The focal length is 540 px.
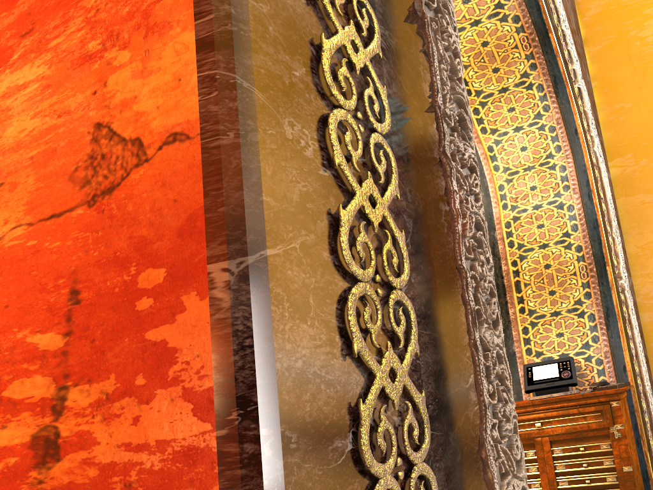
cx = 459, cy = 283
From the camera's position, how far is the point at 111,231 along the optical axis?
842mm

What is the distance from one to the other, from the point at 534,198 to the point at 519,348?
143cm

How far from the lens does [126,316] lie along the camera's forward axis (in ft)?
2.64

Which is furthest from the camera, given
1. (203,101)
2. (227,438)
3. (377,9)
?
(377,9)

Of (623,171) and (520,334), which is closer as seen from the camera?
(520,334)

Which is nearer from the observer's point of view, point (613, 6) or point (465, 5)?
point (465, 5)

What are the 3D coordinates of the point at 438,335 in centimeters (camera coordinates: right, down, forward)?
(-4, 12, 125)

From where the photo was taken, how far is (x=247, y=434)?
2.31 feet

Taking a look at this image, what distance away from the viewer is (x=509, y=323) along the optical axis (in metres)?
5.13

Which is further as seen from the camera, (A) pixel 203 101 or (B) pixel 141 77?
(B) pixel 141 77

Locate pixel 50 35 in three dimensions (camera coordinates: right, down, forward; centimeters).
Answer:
(-74, -45, 98)

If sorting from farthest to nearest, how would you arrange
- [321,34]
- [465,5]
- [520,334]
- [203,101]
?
[520,334]
[465,5]
[321,34]
[203,101]

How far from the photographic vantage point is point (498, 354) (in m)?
1.32

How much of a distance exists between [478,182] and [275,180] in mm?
680

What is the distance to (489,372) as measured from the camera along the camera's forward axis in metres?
1.20

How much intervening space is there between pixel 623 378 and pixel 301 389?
14.0 ft

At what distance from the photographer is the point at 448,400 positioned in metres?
1.23

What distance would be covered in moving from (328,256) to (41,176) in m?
0.52

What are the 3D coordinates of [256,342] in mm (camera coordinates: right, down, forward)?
(-271, 79, 737)

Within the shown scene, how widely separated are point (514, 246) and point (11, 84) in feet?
14.5

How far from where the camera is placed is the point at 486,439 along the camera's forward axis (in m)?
1.15

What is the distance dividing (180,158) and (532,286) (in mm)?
4434

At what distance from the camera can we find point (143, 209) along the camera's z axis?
2.68 ft
